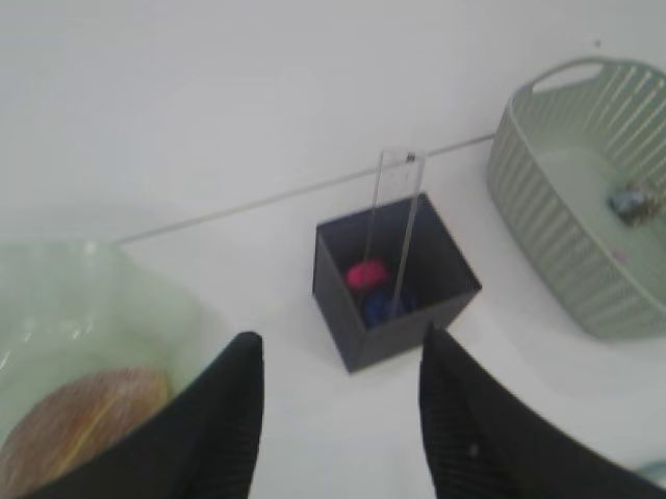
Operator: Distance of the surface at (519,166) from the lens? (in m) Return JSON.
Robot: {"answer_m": 0.366}
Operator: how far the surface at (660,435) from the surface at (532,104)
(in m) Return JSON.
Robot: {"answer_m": 0.253}
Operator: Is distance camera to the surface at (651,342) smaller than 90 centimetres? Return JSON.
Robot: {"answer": true}
